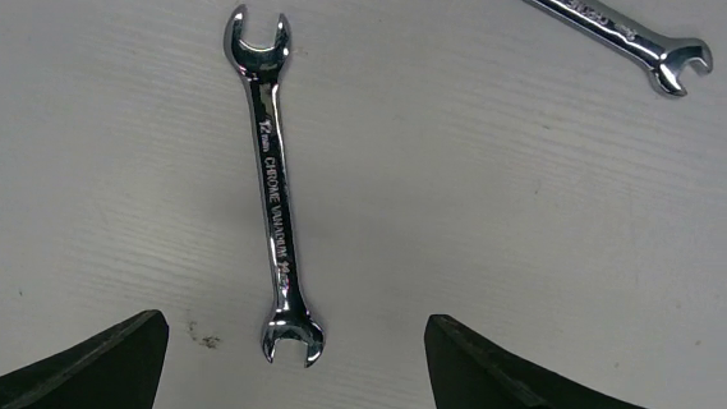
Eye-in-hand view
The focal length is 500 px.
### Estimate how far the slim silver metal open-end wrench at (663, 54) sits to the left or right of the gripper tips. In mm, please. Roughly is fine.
right 140 millimeters

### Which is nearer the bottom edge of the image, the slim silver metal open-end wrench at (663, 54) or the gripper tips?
the gripper tips

